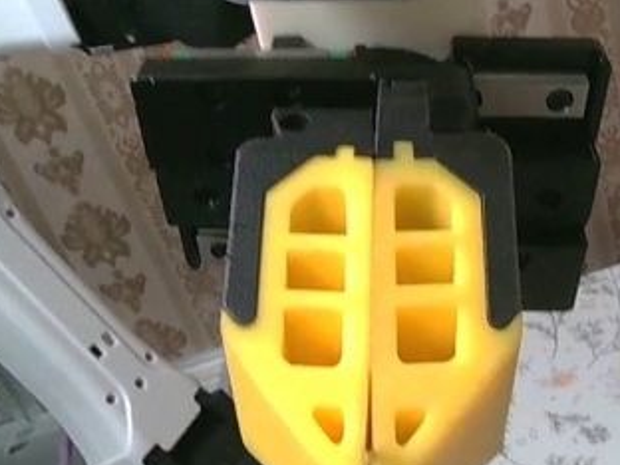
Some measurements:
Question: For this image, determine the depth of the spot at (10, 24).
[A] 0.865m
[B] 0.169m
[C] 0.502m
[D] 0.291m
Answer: [D] 0.291m

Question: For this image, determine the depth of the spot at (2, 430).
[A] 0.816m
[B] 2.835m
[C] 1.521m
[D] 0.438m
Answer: [A] 0.816m

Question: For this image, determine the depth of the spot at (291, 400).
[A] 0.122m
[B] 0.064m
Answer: [A] 0.122m

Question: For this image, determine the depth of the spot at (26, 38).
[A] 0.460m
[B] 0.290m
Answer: [B] 0.290m

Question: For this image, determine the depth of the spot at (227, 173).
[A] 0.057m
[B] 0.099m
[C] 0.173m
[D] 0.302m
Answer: [C] 0.173m

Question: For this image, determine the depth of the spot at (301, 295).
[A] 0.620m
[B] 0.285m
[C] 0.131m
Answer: [C] 0.131m

